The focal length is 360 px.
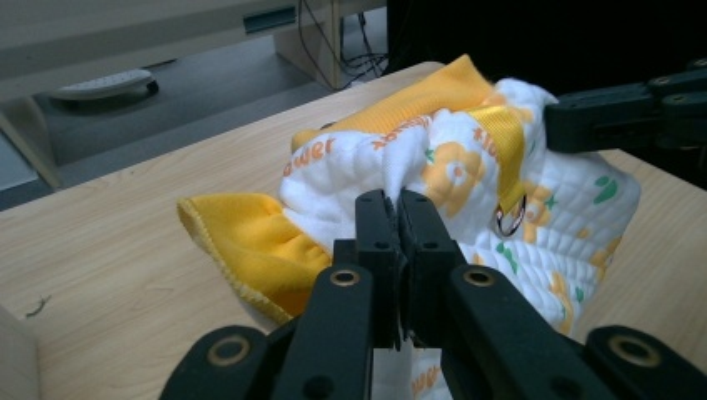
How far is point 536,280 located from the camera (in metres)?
0.152

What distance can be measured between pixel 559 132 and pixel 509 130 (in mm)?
35

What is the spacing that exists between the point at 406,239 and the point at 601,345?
0.042 m

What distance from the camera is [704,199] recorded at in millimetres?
363

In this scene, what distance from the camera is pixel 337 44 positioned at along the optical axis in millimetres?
1502

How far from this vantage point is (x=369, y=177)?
0.118 meters

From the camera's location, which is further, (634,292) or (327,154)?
(634,292)

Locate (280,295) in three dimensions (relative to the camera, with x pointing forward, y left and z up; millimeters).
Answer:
(125, 25, -33)

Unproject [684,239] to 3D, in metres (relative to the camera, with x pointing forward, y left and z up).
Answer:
(0.327, -0.301, -0.035)

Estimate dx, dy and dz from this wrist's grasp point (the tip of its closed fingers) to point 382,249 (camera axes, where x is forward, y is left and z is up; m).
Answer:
(-0.036, 0.003, -0.003)

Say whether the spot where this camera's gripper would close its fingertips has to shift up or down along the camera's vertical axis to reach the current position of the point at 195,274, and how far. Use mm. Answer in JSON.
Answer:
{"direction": "down", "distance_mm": 54}

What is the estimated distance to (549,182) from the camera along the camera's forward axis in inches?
6.58

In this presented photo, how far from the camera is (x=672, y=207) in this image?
35.5 centimetres

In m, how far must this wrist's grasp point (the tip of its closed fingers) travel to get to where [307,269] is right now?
0.034

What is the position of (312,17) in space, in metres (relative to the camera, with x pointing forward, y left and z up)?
(1.386, 0.158, 0.703)

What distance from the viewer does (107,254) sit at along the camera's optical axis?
0.317 meters

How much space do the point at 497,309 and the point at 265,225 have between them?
0.323 ft

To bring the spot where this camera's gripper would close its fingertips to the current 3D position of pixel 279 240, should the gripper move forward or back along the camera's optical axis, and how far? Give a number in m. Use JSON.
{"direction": "forward", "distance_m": 0.025}

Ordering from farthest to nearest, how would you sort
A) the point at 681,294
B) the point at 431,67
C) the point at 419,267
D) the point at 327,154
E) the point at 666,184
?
the point at 431,67
the point at 666,184
the point at 681,294
the point at 327,154
the point at 419,267

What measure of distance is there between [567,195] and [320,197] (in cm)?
11.6

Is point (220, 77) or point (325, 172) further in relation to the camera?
point (220, 77)

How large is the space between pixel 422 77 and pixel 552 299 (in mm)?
460

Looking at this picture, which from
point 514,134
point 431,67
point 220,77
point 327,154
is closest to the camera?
point 327,154

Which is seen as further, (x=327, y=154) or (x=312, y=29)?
(x=312, y=29)

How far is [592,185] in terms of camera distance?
0.169m

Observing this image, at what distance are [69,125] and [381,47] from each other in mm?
1379

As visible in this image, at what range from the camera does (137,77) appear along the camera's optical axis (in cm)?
151.7
